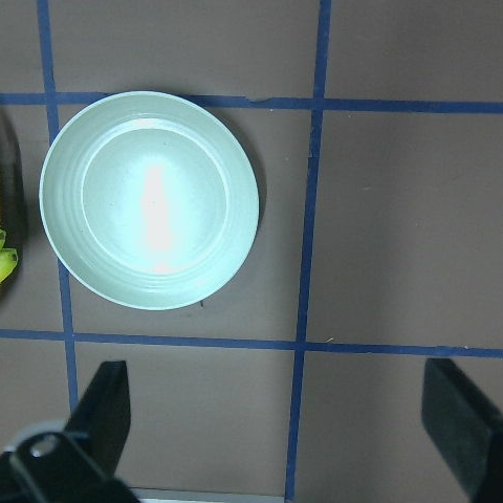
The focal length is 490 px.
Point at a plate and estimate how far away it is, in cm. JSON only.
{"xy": [149, 194], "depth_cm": 45.5}
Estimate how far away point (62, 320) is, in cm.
50.3
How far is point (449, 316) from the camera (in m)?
0.486
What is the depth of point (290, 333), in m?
0.498
